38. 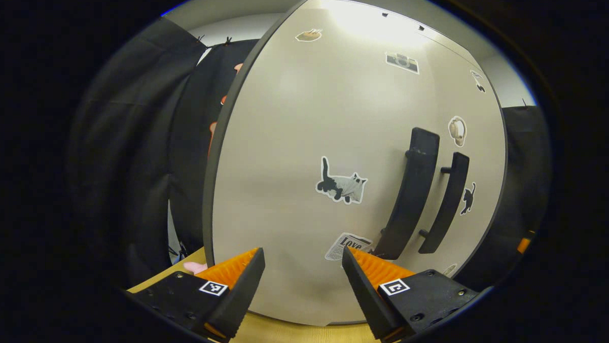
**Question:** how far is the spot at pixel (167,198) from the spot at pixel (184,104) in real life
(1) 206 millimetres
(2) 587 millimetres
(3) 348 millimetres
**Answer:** 2

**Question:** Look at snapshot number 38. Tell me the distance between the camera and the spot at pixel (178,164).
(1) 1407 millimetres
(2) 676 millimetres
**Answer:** 2

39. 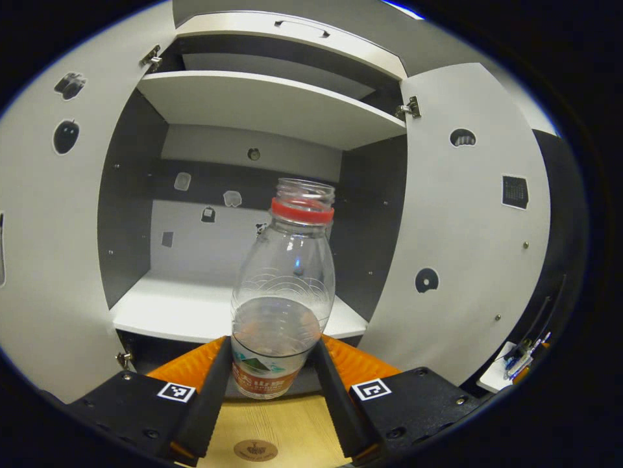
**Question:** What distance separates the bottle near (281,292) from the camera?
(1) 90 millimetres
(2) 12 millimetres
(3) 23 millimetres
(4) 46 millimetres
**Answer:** 1

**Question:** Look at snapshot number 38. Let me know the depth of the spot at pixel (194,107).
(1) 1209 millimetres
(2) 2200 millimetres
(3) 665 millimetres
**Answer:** 3

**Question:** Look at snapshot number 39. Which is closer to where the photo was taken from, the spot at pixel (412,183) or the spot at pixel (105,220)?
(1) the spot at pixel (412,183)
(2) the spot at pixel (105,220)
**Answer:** 2

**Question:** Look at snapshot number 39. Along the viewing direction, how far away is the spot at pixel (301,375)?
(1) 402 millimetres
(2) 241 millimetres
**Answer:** 1

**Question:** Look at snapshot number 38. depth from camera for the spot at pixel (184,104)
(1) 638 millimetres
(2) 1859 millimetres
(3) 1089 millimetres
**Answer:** 1

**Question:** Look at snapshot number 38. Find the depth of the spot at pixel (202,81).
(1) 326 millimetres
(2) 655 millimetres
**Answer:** 2

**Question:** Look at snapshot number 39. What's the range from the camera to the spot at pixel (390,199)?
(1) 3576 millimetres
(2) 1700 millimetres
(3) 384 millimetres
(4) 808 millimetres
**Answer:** 3

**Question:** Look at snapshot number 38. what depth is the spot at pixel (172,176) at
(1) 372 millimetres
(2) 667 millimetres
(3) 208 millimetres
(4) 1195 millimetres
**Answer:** 2

